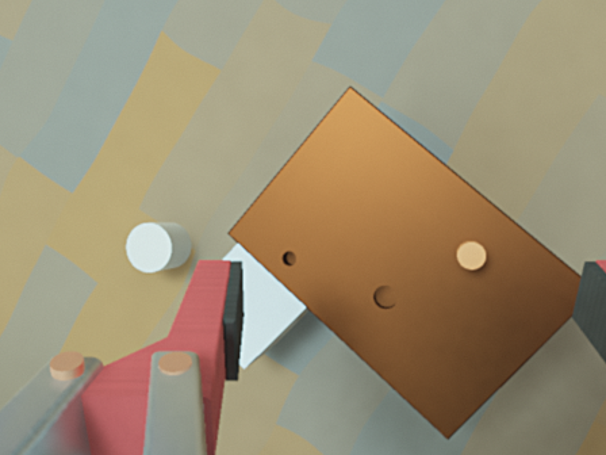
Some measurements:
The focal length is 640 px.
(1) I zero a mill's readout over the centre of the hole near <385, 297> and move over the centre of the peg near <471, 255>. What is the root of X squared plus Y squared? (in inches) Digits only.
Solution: 1.0
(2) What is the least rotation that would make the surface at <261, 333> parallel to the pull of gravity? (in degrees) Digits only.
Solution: 90
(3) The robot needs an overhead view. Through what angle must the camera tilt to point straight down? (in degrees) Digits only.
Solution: 13
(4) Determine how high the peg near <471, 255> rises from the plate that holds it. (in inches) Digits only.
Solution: 0.3
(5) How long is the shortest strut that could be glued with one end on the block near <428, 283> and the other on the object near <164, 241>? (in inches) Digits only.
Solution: 1.7
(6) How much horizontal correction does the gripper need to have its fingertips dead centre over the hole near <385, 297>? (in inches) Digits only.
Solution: 0.5
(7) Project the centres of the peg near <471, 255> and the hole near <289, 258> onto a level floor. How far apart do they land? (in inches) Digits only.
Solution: 1.9
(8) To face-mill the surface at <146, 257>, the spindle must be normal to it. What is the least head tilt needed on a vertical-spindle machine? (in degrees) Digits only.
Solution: 0
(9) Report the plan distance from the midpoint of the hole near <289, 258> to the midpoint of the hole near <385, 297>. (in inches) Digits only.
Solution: 1.1
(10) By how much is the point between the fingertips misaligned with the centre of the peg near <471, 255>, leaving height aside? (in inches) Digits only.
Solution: 0.5
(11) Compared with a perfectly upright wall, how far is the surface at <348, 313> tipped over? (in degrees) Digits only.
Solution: 90
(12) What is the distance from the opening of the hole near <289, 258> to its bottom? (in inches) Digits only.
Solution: 0.2
